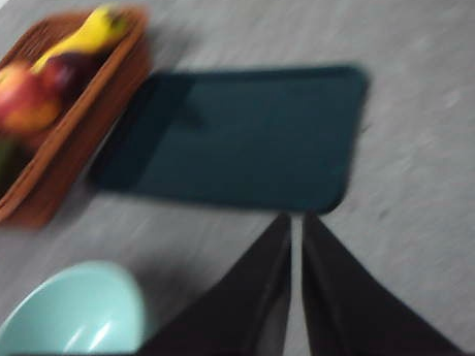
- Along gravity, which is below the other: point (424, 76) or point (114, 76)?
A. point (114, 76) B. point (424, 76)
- B
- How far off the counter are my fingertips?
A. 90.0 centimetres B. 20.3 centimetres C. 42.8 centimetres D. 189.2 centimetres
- B
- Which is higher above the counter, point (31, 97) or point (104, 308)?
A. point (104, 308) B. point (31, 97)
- B
